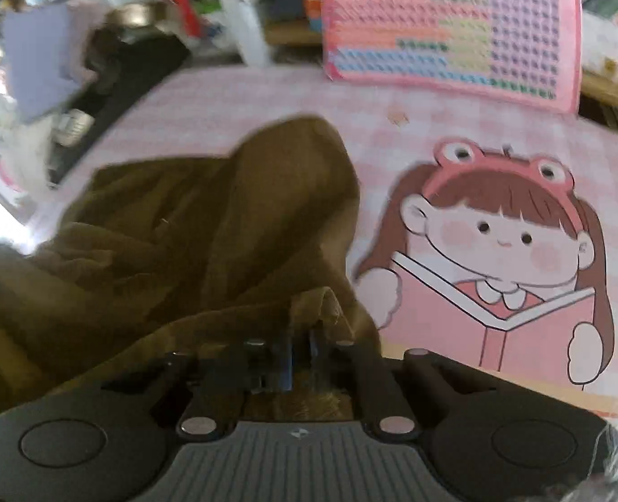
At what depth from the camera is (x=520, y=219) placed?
0.23 metres

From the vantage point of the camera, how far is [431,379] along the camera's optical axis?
7.3cm

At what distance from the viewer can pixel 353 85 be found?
371 mm

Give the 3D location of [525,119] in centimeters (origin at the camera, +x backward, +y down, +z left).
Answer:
(-28.9, -14.0, -23.6)

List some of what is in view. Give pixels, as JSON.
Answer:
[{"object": "brown garment", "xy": [200, 227]}]

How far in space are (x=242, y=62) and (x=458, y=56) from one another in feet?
1.16

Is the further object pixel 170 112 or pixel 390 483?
pixel 170 112

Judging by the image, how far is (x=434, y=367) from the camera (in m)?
0.08

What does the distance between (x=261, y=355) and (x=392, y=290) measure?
0.14 meters

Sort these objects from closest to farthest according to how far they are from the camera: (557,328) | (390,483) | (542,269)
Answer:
(390,483)
(557,328)
(542,269)

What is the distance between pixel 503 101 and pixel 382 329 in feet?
0.97

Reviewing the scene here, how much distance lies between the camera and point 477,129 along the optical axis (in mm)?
293

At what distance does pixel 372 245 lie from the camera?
0.25 meters

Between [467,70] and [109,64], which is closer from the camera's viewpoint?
[467,70]

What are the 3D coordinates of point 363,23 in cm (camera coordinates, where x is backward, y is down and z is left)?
(-32.6, -26.6, -6.7)

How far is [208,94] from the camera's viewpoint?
44.0 cm

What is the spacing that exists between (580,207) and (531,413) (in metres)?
0.26

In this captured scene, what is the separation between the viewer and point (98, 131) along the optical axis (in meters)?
0.45
